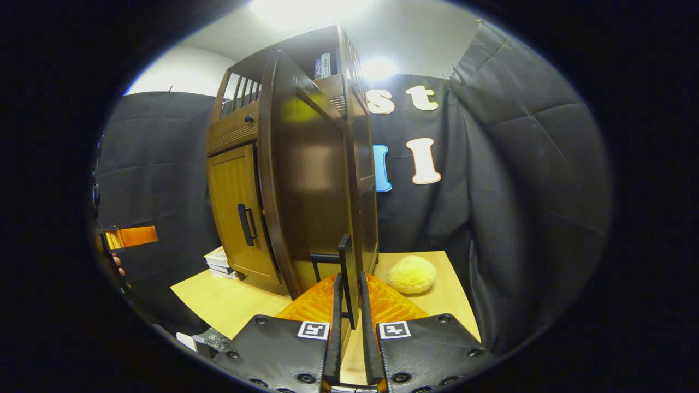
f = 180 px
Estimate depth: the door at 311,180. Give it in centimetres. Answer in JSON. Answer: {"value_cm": 17.0}
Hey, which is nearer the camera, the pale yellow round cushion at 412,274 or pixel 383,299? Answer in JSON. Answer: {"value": "pixel 383,299"}
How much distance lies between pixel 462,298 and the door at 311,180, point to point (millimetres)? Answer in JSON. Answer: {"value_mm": 608}
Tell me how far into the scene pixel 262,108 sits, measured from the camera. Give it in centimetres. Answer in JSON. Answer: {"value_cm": 9.5}
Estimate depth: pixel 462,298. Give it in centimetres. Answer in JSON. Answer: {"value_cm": 40.0}
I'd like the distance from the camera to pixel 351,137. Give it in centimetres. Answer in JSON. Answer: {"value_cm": 33.5}
